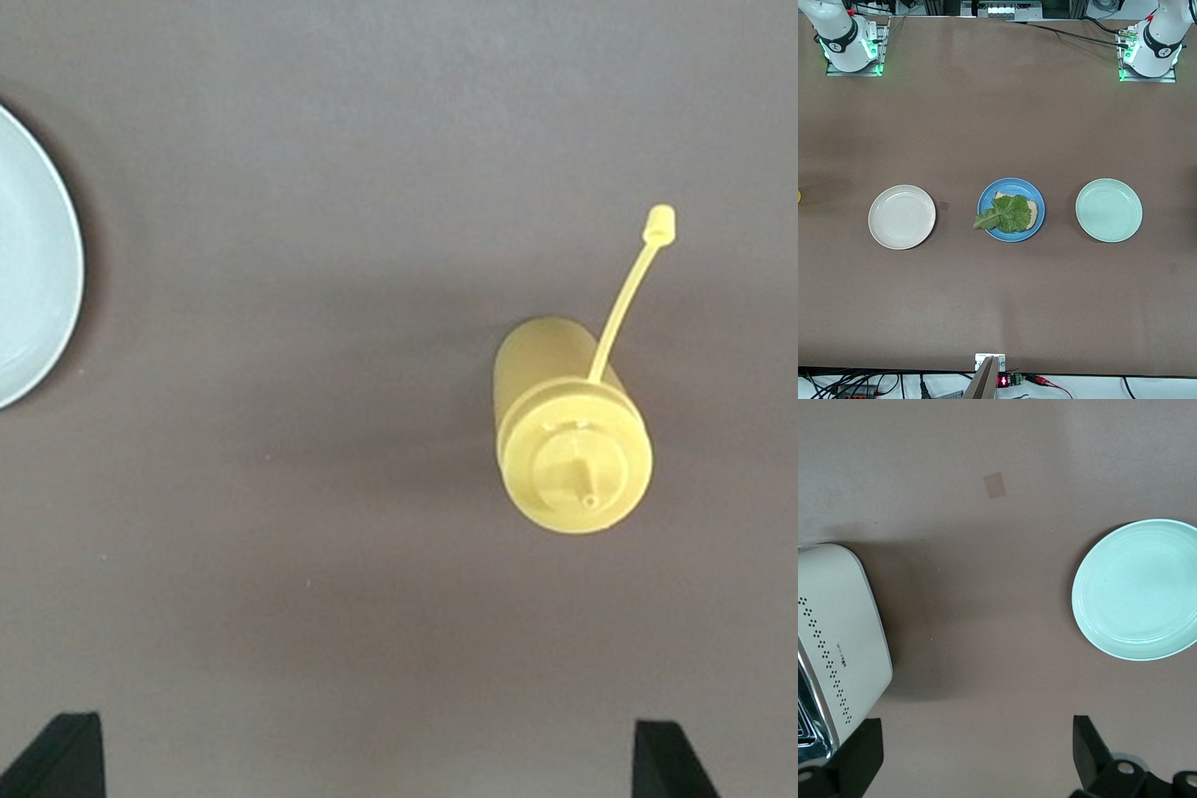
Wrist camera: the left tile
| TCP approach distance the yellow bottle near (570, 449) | 20.0cm |
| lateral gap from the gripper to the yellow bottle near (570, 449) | 6.6cm right |
